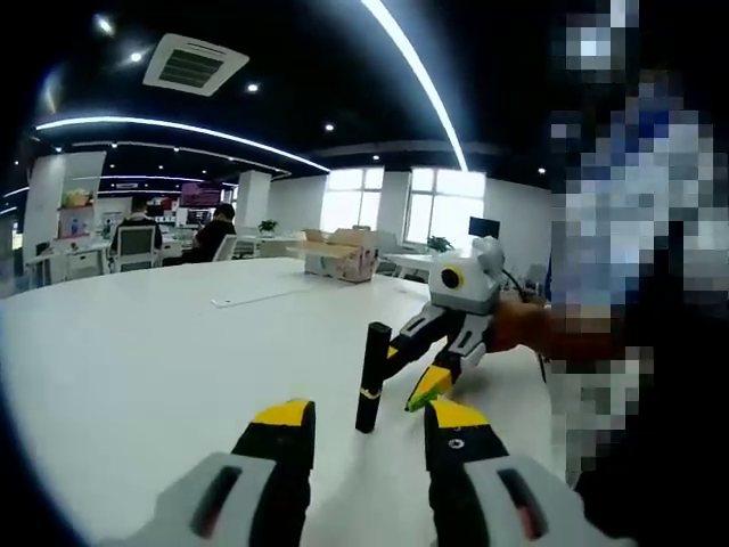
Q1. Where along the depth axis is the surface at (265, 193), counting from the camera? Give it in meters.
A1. 5.658

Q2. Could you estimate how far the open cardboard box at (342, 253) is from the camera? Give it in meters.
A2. 0.756

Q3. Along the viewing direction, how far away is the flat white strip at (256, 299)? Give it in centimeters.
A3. 51.2

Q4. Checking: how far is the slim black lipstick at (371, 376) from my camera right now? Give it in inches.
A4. 6.7

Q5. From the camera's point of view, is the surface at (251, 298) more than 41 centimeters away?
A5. Yes.

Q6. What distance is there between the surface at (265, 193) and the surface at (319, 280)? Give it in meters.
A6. 6.068

